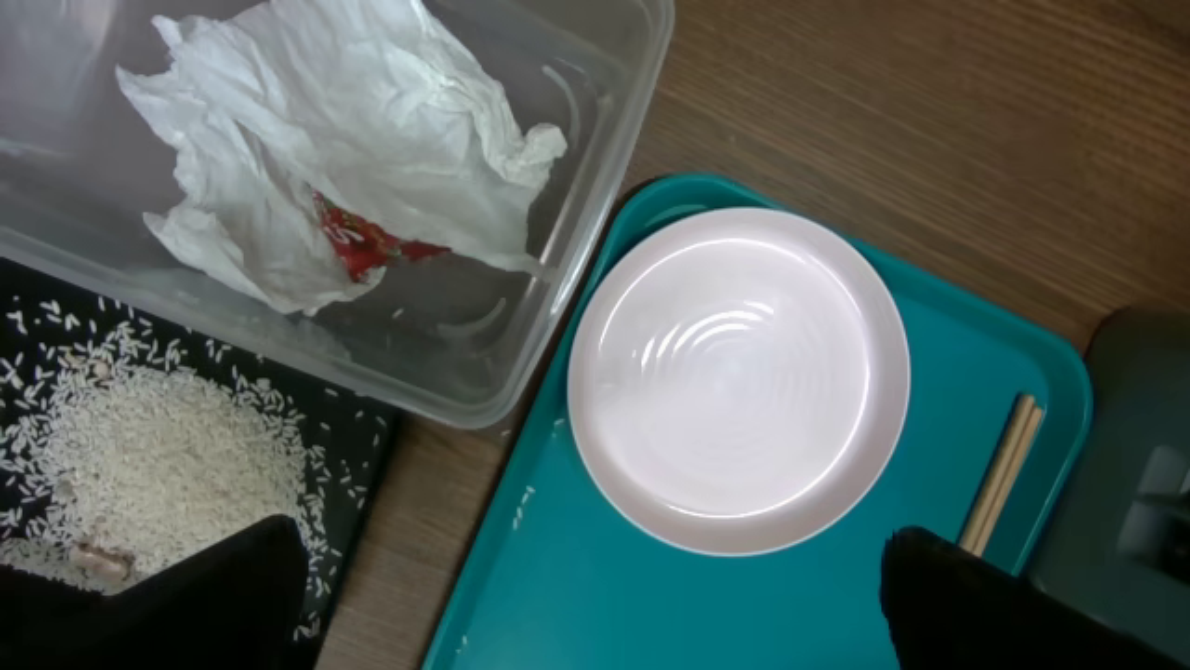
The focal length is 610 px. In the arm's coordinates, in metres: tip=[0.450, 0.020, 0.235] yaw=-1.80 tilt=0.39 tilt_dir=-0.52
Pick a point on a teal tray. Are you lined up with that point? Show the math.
Teal tray: at (581, 596)
Where the gripper would land: (546, 365)
Offset right in the picture ≈ 0.019 m
Offset up in the picture ≈ -0.134 m
Picture right, in the arm's axes = (cos(yaw), sin(yaw)) = (cos(-1.80), sin(-1.80)) = (-0.227, -0.974)
Picture up, in the arm's axes = (-sin(yaw), cos(yaw)) = (0.974, -0.227)
Move = offset right × picture right + offset up × picture up = 0.019 × (-0.227, -0.974) + (-0.134) × (0.974, -0.227) = (-0.135, 0.012) m
Target = tip + move = (0.450, 0.020) + (-0.135, 0.012) = (0.315, 0.032) m
Distance to move = √((-0.135)² + 0.012²) = 0.136 m
Lined up (within 0.02 m)? 0.136 ≥ 0.02, so no
